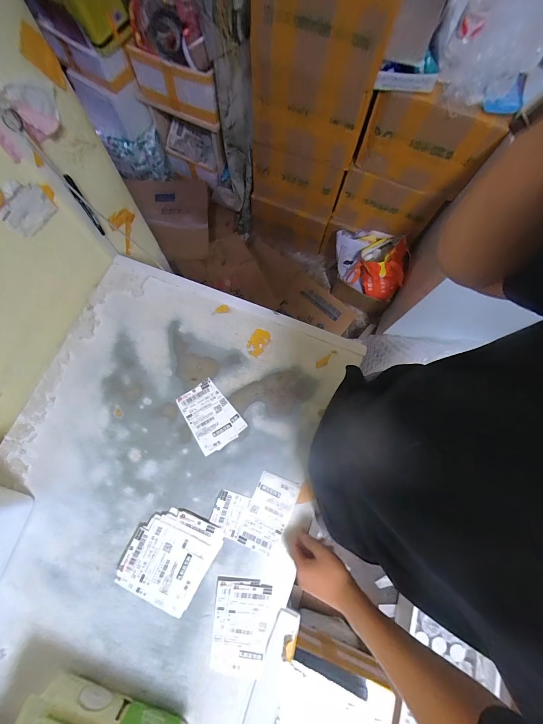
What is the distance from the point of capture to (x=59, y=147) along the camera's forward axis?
1.782 ft

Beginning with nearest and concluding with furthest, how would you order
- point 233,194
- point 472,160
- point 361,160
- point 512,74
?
point 512,74 < point 472,160 < point 361,160 < point 233,194

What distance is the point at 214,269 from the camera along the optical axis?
4.703ft

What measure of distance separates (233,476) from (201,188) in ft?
4.58

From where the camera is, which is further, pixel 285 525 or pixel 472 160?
pixel 472 160

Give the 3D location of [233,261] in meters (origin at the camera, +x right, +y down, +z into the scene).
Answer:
(-0.188, -0.499, 1.448)

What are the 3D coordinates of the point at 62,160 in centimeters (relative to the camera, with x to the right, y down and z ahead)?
(-40.4, -38.9, 56.5)

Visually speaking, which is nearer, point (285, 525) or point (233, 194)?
point (285, 525)

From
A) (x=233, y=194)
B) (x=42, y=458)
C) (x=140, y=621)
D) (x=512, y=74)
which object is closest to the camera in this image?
(x=140, y=621)

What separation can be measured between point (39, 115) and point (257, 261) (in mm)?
1063

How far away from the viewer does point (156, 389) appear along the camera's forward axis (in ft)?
1.98

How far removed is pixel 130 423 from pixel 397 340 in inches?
39.56

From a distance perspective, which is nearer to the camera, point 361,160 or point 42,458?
point 42,458

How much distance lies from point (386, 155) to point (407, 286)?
472 millimetres

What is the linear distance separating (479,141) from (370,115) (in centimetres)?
32.0

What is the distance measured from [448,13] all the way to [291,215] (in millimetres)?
728

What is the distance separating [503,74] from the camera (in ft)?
2.42

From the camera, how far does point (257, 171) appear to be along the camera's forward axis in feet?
3.99

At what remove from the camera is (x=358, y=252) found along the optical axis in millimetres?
1292

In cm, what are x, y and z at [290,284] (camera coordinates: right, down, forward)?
(9.9, -39.7, 150.2)

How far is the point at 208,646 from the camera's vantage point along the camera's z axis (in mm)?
492

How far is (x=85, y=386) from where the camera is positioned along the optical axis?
1.972ft

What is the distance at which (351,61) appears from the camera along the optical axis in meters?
0.77
